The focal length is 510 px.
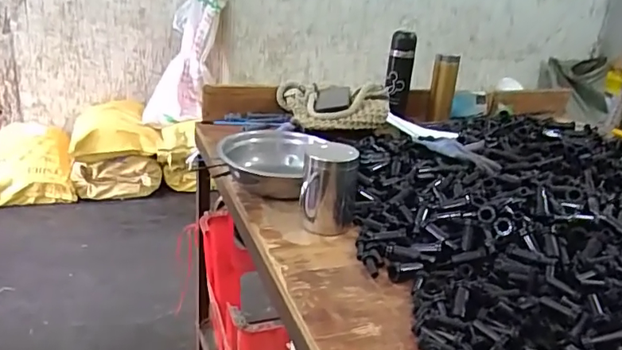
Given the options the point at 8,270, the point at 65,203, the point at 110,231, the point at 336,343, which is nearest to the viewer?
the point at 336,343

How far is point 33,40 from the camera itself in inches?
93.26

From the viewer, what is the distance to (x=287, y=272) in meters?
0.635

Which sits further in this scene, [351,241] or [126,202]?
[126,202]

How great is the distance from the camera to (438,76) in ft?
4.222

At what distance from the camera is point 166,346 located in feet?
5.323

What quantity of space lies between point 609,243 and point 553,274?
0.355 feet

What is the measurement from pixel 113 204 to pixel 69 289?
61.2cm

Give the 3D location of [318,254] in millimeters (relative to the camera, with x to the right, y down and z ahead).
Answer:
(10, 107, 685)

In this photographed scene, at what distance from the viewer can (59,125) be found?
8.353 feet

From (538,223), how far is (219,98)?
0.753 m

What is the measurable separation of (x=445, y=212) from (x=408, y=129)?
0.368 m

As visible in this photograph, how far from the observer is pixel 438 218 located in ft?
2.386

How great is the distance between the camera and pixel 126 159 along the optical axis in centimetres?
221.9

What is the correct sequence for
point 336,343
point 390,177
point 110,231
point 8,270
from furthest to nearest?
point 110,231 > point 8,270 > point 390,177 > point 336,343

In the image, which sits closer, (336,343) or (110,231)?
(336,343)

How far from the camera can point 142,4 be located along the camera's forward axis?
2.534 m

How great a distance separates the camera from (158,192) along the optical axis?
2.343m

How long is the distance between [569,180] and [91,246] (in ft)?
5.443

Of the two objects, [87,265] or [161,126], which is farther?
[161,126]

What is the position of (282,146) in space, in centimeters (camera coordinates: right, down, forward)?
(-5.3, -5.3, 94.5)

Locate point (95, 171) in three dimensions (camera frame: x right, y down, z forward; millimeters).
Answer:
(-942, -16, 2205)

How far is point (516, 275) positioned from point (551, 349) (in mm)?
112
